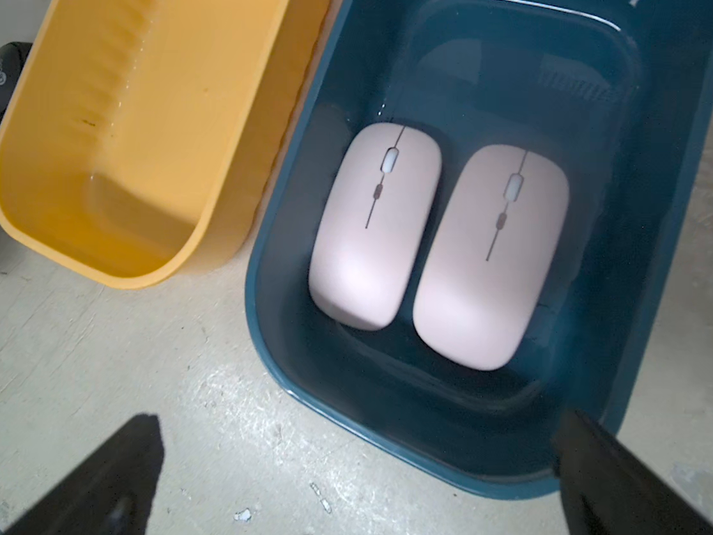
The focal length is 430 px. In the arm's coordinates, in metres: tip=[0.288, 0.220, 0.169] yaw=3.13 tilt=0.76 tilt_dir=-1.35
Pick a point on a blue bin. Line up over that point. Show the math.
Blue bin: at (533, 25)
Where the gripper would land: (416, 383)
Gap right in the image ≈ 0.074 m
Gap up in the image ≈ 0.189 m
Image right, in the arm's axes = (cos(yaw), sin(yaw)) = (cos(3.13), sin(3.13)) = (-1.000, 0.012)
Image up, in the arm's axes = (-sin(yaw), cos(yaw)) = (-0.012, -1.000)
Move = gap right * image right + gap up * image up = 0.074 * (-1.000, 0.012) + 0.189 * (-0.012, -1.000) = (-0.076, -0.188) m
Target = tip + move = (0.288, 0.220) + (-0.076, -0.188) = (0.212, 0.032) m
Distance to move = sqrt((-0.076)^2 + (-0.188)^2) = 0.203 m
Lined up to begin with (within 0.02 m)? 0.203 >= 0.02, so no
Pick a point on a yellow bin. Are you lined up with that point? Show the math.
Yellow bin: at (137, 146)
Where the gripper would land: (416, 383)
Gap right in the image ≈ -0.201 m
Gap up in the image ≈ 0.146 m
Image right, in the arm's axes = (cos(yaw), sin(yaw)) = (cos(3.13), sin(3.13)) = (-1.000, 0.012)
Image up, in the arm's axes = (-sin(yaw), cos(yaw)) = (-0.012, -1.000)
Move = gap right * image right + gap up * image up = -0.201 * (-1.000, 0.012) + 0.146 * (-0.012, -1.000) = (0.199, -0.148) m
Target = tip + move = (0.288, 0.220) + (0.199, -0.148) = (0.487, 0.072) m
Distance to move = sqrt(0.199^2 + (-0.148)^2) = 0.248 m
Lined up (within 0.02 m)? 0.248 >= 0.02, so no
